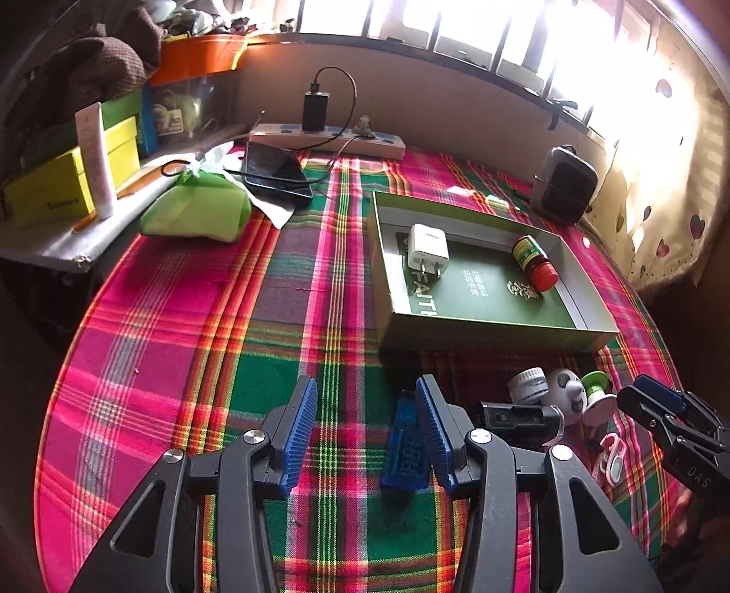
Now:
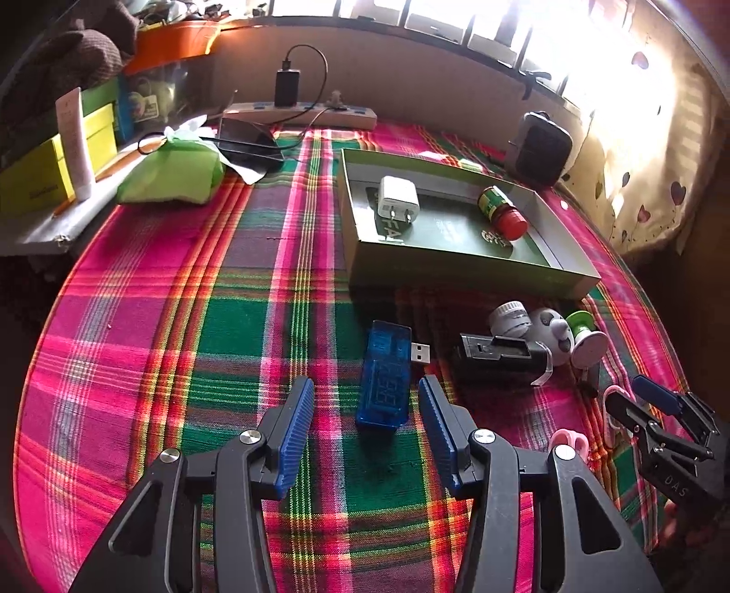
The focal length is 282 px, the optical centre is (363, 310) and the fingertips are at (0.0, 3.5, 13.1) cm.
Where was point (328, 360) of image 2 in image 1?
[356, 424]
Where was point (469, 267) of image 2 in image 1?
[495, 333]
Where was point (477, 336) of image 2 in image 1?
[497, 404]
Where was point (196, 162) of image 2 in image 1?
[223, 200]
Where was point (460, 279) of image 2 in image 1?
[486, 343]
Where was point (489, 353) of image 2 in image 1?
[507, 422]
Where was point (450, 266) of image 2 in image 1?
[477, 332]
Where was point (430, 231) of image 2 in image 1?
[459, 284]
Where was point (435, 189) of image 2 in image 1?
[465, 236]
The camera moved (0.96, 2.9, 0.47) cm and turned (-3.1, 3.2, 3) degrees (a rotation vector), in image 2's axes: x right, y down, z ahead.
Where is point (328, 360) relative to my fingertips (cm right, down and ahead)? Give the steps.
In image 1: (356, 424)
Lens distortion: too large to triangulate
Depth by eye: about 14.2 cm
Right of the camera = (x - centre x) * depth / focal length = (328 - 363) * 14.2 / 282 = -1.8 cm
Down from the camera = (y - centre y) * depth / focal length = (360 - 310) * 14.2 / 282 = 2.5 cm
Offset = (right, down, depth) - fingertips = (-1.8, 2.5, 14.2) - (0.0, 3.5, 13.1) = (-1.8, -1.0, 1.1) cm
Between the fingers? maybe
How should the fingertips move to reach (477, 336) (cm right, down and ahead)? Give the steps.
In image 1: (497, 404)
Lens distortion: too large to triangulate
Depth by eye: about 14.8 cm
Right of the camera: about 6.3 cm
Down from the camera: about 1.5 cm
Offset = (right, down, depth) - fingertips = (6.3, 1.5, 14.8) - (0.0, 3.5, 13.1) = (6.3, -2.0, 1.7) cm
Between the fingers? no
